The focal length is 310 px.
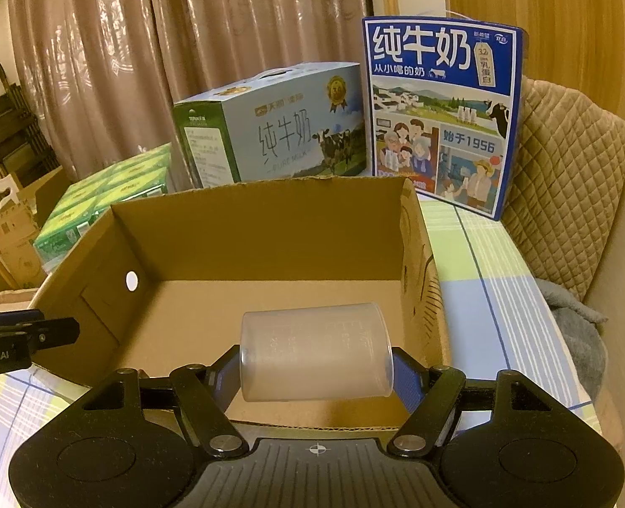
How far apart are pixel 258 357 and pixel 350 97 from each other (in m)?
0.452

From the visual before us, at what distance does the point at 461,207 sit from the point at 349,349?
38.9 cm

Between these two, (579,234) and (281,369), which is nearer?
(281,369)

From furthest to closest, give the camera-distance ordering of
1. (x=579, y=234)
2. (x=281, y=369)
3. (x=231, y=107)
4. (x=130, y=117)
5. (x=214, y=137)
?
(x=130, y=117) → (x=579, y=234) → (x=214, y=137) → (x=231, y=107) → (x=281, y=369)

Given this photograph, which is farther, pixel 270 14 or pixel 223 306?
pixel 270 14

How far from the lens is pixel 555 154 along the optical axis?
0.419m

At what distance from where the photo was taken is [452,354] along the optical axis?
26.2 cm

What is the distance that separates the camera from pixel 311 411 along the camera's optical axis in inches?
9.39

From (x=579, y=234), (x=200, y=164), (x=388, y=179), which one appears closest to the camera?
(x=388, y=179)

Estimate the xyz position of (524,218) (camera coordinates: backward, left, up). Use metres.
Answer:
(-0.494, -0.399, 0.075)

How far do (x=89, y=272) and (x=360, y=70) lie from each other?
0.480m

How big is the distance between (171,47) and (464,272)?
4.328ft

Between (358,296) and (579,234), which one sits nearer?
(358,296)

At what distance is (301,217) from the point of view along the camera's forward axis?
30.0cm

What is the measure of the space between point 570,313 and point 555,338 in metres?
0.395

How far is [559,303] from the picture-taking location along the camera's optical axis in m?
0.526

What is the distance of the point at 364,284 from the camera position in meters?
0.342

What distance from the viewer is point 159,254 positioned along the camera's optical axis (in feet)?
1.177

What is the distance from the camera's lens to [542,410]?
60 millimetres

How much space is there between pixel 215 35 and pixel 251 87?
1065 millimetres

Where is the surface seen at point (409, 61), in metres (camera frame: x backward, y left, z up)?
(-0.355, -0.129, 0.265)

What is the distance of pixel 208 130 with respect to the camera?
345 mm

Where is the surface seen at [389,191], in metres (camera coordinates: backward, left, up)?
(-0.267, -0.067, 0.056)
